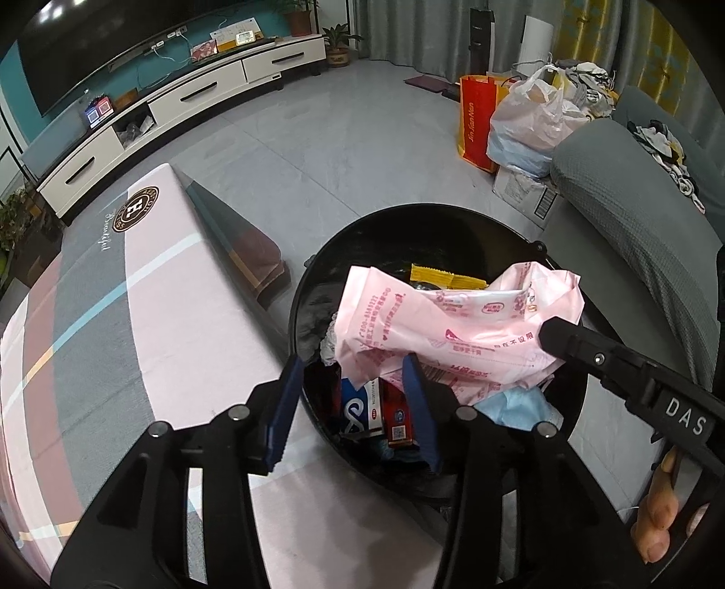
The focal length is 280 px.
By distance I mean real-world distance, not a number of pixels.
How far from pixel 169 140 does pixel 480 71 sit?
6.001 feet

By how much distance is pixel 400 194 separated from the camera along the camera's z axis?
83.3cm

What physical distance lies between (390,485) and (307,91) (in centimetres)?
184.1

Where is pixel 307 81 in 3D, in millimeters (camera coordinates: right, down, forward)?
(-296, -1410, 1468)

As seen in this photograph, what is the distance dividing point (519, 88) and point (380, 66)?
1674 mm

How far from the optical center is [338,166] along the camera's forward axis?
920 millimetres

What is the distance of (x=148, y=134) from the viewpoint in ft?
3.508

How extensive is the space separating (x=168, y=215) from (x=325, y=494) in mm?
301

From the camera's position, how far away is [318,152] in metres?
0.977

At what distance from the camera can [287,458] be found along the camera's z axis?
140 mm

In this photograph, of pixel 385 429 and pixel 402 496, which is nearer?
pixel 402 496

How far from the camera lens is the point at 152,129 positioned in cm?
108.2

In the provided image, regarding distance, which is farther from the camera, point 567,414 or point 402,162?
point 402,162

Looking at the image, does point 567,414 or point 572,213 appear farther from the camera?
point 572,213

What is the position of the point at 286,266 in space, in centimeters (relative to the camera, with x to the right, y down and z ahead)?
(-17.0, -6.5, 71.7)

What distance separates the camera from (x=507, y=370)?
119mm

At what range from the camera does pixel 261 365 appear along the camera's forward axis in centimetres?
17.0
